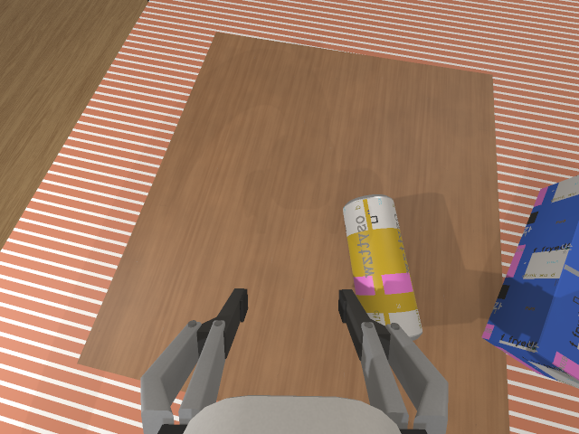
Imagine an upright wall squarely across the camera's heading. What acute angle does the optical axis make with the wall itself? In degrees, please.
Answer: 16 degrees
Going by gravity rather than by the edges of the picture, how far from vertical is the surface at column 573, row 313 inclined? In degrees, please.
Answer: 90 degrees
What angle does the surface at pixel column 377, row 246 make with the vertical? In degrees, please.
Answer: 74 degrees
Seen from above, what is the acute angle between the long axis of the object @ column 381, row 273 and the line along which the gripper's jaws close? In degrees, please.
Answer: 85 degrees
